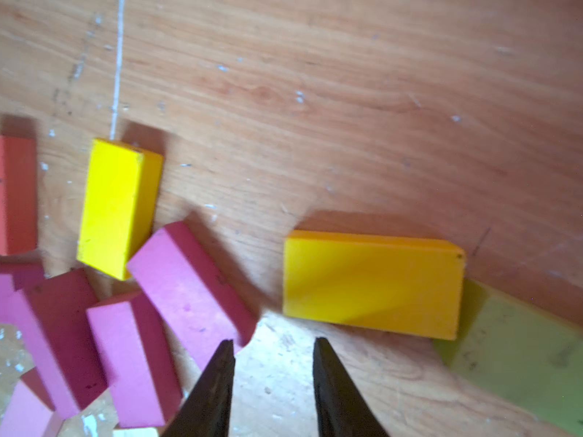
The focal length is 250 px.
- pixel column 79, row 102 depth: 12.2 cm.
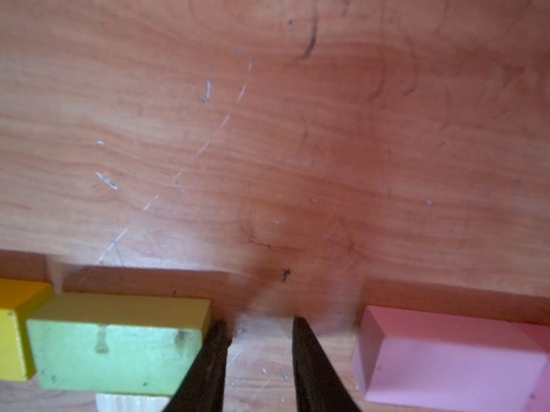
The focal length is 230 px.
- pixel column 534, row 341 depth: 9.2 cm.
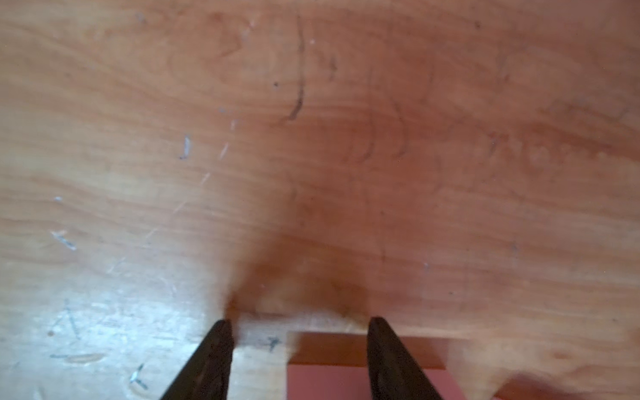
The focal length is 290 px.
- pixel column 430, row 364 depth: 11.3 cm.
